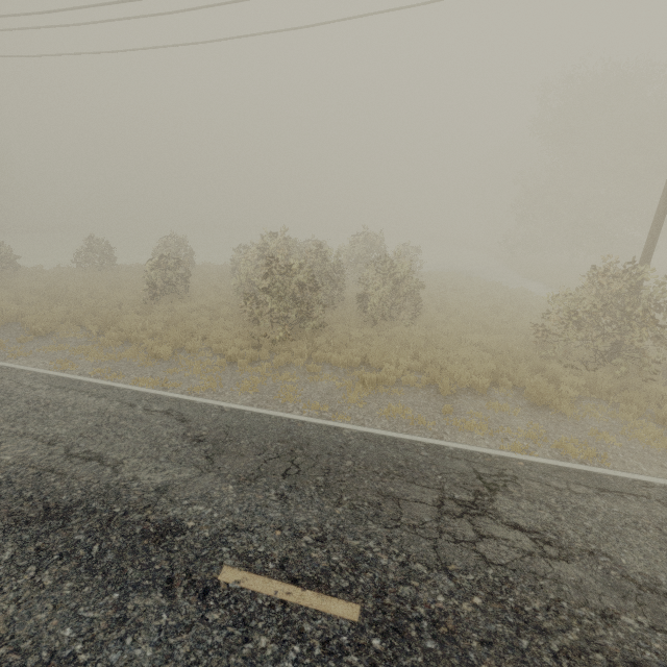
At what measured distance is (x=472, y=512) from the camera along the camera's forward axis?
5230 mm

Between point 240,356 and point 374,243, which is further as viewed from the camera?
point 374,243

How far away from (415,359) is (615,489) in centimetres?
644

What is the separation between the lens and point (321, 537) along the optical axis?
471 cm

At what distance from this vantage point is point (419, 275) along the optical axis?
25594 millimetres

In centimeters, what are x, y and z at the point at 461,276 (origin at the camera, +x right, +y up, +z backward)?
(952, 423, -2486)

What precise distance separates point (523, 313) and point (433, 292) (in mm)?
5182

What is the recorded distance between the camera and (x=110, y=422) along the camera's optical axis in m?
7.07

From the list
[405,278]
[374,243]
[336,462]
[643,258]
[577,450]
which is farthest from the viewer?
[374,243]

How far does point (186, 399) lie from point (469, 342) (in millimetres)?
9952

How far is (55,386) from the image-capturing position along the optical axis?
846 centimetres

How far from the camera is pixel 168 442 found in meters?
6.53

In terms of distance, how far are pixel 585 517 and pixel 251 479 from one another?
538 centimetres

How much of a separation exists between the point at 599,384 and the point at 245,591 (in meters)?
10.3

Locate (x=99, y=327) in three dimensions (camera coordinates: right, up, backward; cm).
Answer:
(-918, 22, -1308)

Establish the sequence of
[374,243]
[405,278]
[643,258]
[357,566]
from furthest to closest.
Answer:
[374,243] > [405,278] > [643,258] > [357,566]

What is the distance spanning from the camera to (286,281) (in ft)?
38.1

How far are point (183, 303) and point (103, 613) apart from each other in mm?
12900

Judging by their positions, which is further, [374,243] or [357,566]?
[374,243]

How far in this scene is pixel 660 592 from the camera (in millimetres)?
4172

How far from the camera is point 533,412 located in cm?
846

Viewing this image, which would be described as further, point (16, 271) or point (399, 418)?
point (16, 271)
